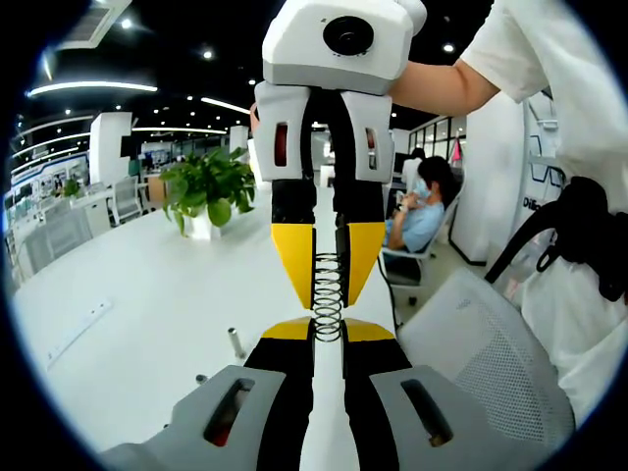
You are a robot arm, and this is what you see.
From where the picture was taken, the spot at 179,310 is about 30.8 cm away.
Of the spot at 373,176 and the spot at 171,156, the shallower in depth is the spot at 373,176.
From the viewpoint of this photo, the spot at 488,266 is 192.1 cm away.
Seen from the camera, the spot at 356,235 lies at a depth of 10.4 cm.
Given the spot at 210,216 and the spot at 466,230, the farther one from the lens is the spot at 466,230.
